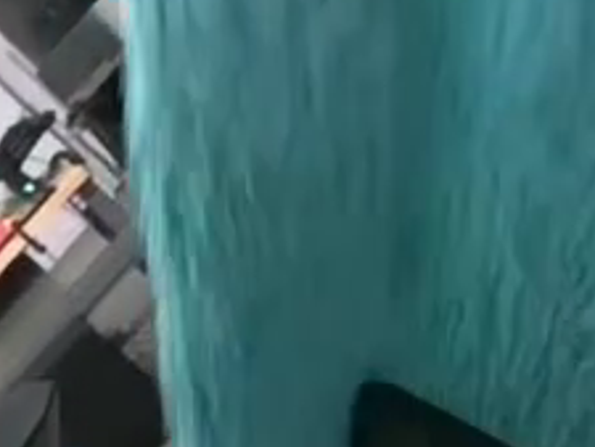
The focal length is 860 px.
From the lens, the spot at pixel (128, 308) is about 126.5in away.
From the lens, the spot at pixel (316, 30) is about 3.7in away.
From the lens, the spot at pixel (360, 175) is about 3.9in away.
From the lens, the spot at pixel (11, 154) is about 130.0in away.
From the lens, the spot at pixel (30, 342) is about 117.6in away.
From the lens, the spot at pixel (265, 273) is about 3.9in away.
